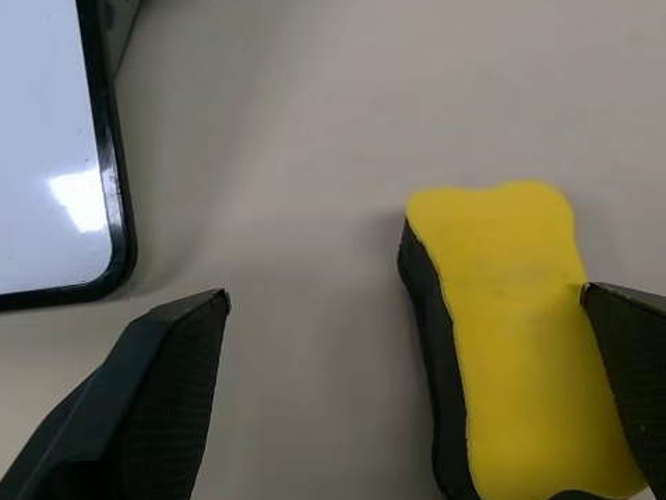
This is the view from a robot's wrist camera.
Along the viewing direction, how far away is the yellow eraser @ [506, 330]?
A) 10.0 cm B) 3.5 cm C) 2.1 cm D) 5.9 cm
A)
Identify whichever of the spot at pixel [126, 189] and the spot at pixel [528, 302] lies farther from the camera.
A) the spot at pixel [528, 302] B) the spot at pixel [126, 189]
B)
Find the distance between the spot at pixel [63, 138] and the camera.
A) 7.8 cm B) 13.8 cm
B)
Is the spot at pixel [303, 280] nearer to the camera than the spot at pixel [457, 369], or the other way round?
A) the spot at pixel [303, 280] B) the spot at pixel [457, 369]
B)
